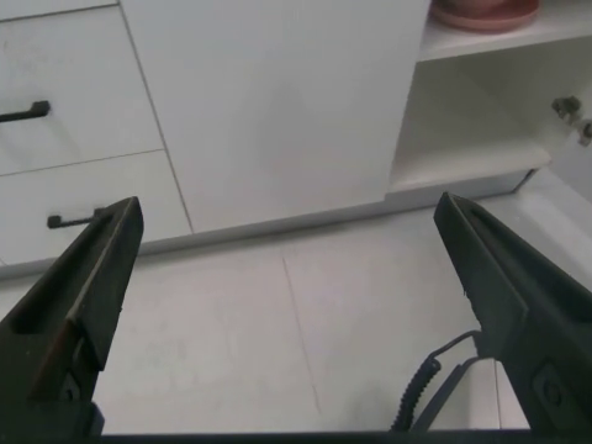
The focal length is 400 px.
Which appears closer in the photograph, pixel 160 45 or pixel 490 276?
pixel 490 276

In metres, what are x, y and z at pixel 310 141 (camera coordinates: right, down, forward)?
(0.021, -0.130, 0.666)

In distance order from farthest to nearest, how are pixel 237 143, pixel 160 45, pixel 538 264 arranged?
pixel 237 143 → pixel 160 45 → pixel 538 264

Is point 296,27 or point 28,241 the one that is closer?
point 296,27

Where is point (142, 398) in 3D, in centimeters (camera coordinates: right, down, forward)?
(-26.2, 30.2, 66.8)

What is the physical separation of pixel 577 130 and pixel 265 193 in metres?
0.596

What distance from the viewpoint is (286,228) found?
0.908 metres

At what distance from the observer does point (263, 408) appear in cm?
66.4

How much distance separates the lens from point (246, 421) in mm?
650

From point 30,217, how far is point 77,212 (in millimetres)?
80

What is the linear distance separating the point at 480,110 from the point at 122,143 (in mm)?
801

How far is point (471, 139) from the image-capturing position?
91.6 cm

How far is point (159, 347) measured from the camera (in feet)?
2.394

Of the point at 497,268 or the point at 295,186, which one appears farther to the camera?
the point at 295,186

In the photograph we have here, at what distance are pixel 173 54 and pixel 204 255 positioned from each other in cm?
46.3

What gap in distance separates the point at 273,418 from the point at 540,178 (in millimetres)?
782

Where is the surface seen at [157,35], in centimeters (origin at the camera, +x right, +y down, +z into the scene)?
(-16.8, -22.5, 48.0)

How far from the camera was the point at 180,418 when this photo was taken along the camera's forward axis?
2.126ft

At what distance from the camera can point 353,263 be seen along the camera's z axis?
2.819 ft

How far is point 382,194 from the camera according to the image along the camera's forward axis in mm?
814

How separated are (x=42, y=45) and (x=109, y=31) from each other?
3.18 inches

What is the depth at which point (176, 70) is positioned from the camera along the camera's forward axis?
519mm

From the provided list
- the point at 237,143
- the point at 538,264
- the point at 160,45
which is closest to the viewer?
the point at 538,264
